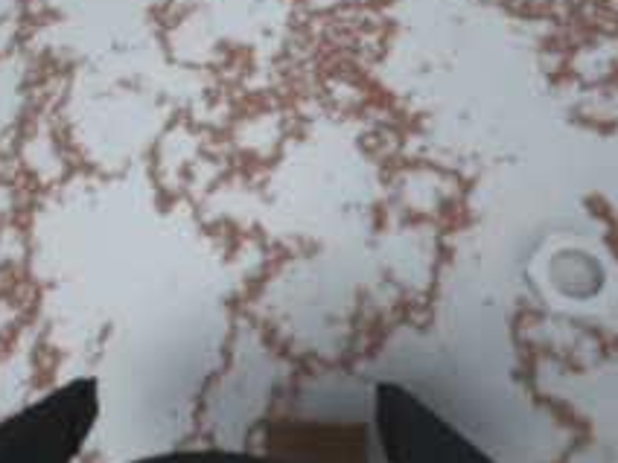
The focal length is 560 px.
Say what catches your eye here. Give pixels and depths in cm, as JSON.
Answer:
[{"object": "nut", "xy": [593, 260], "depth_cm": 19.7}, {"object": "cube", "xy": [325, 452], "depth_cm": 18.0}]

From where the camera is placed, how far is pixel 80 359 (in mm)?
235

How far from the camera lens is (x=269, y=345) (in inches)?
8.69

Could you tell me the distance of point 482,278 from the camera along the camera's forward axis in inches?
8.34

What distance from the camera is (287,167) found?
0.784ft

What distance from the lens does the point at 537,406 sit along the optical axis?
199 millimetres

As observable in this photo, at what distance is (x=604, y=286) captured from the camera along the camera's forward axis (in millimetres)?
191
